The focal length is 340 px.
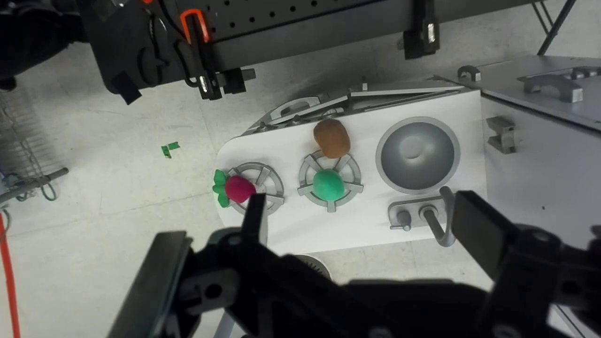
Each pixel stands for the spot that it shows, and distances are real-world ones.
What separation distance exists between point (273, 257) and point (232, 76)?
0.425 m

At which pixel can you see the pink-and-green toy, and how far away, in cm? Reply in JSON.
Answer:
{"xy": [239, 188], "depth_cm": 72.3}

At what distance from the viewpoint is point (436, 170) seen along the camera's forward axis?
2.299ft

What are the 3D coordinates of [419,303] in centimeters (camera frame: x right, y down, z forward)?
(3.1, 3.5, 9.0)

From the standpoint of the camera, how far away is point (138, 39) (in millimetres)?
465

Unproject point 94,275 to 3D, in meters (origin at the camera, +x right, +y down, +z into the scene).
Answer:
(-0.940, 0.484, 1.576)

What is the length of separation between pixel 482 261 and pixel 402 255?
47.37 inches

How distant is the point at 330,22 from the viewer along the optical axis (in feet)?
1.375

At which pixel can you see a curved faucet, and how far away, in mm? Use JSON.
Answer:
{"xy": [436, 225], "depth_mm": 636}

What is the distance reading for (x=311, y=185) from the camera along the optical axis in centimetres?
71.2

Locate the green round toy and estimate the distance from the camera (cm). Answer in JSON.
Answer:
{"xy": [329, 186], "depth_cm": 65.3}

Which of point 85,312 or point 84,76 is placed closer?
point 84,76

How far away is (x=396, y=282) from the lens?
9.8 centimetres

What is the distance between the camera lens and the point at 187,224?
1411mm

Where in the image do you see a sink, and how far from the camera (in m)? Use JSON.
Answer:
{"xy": [381, 154], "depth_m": 0.693}

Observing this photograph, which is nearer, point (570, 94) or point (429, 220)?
point (570, 94)

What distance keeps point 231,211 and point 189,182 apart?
2.016 ft

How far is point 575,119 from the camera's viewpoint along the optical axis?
38.4 cm

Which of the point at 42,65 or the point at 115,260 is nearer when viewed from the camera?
the point at 42,65

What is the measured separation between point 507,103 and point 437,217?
253 mm

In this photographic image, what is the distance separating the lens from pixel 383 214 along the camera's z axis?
73.7 cm
